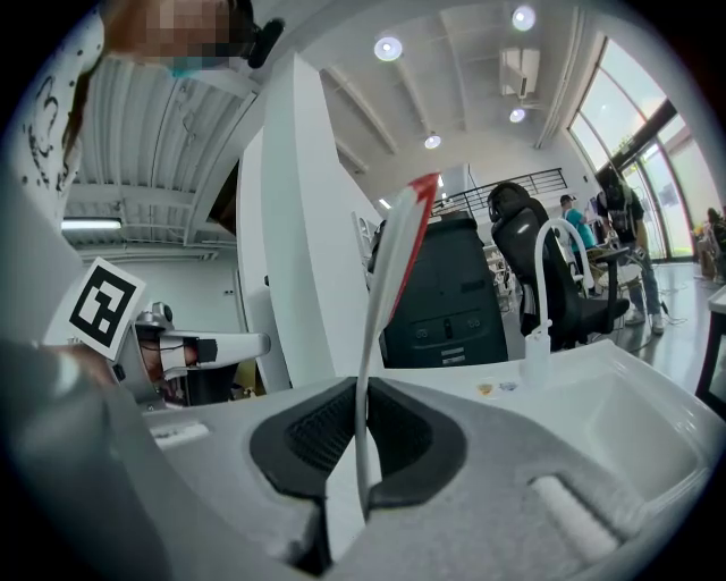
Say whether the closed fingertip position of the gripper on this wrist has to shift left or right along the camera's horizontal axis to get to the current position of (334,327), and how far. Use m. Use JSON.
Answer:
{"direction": "left", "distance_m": 0.068}

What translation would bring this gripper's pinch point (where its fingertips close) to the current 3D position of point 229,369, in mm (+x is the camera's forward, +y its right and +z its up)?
(35, -133, -29)

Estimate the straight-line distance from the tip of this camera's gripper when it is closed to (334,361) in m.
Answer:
0.306

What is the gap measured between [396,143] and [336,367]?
6.522 metres

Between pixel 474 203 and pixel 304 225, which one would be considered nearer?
pixel 304 225

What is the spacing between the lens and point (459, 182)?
4864 millimetres

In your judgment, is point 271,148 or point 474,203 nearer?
point 271,148

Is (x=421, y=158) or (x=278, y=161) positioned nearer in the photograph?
(x=278, y=161)

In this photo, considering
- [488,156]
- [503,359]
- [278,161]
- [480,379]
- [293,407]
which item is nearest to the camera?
[293,407]

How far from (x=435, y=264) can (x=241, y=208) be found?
4.598ft

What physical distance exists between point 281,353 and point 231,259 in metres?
3.276

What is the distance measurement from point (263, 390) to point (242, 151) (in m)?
2.072

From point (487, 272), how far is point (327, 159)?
788 mm

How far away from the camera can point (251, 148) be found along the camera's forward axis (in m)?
1.145

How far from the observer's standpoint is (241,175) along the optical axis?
1.090 metres

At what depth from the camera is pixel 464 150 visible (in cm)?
414.7

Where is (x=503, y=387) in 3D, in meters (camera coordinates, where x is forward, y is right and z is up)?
(0.295, 0.314, -0.220)

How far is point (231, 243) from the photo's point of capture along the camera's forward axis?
2687 mm

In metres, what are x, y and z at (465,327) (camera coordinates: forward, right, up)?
(0.648, 0.421, -0.154)

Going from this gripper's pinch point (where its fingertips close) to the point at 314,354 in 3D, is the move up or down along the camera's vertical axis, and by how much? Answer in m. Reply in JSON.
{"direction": "down", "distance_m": 0.107}

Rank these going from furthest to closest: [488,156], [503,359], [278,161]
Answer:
[488,156], [503,359], [278,161]

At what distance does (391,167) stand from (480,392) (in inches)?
257.56

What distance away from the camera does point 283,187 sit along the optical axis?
42.3 cm

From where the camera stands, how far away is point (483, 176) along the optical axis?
430.6 centimetres

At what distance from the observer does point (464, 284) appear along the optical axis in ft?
2.142

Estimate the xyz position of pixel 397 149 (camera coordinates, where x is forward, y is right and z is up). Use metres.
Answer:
(4.646, 1.076, 4.656)

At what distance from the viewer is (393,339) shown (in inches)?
29.81
